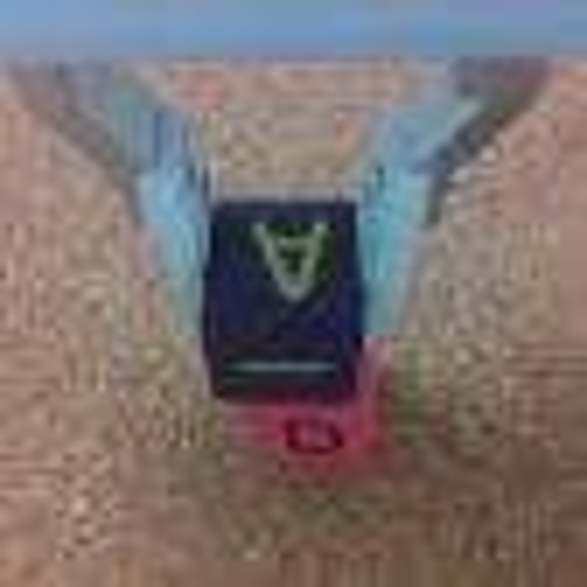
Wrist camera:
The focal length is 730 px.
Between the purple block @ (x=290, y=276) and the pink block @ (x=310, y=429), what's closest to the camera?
purple block
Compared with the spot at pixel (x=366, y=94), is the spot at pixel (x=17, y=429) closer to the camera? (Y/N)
Y
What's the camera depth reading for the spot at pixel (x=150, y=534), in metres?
0.215
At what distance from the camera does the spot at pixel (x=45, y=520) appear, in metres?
0.220
